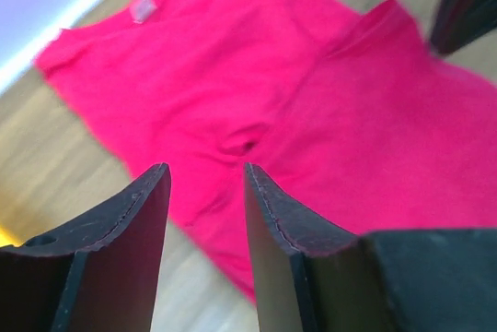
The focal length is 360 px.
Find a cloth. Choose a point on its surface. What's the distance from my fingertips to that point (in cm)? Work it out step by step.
Where the fingertips would meet: at (205, 170), depth ≈ 14.9 cm
Cloth: at (232, 65), depth ≈ 35.3 cm
Forward = object depth − fingertip depth = 35.3 − 14.9 = 20.4 cm
Right of the fingertips ≈ 1.8 cm
Down from the fingertips ≈ -8.0 cm
Straight-line distance = √(forward² + right² + down²) = √(20.4² + 1.8² + (-8.0)²) = 22.0 cm
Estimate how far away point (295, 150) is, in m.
0.318
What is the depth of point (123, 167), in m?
0.338
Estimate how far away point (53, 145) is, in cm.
35.4
